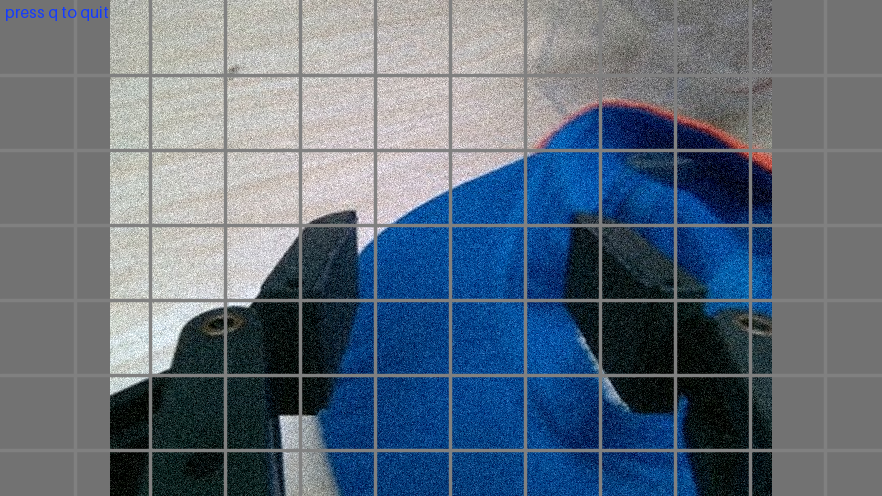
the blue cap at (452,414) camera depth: 6.2 inches.
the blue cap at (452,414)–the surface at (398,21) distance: 10.2 inches.
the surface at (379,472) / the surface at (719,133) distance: 7.1 inches.
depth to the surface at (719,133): 7.0 inches.
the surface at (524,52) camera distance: 11.6 inches.
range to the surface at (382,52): 11.2 inches.
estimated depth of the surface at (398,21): 12.0 inches.
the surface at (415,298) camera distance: 6.3 inches.
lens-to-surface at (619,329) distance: 3.4 inches.
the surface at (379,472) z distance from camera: 5.8 inches.
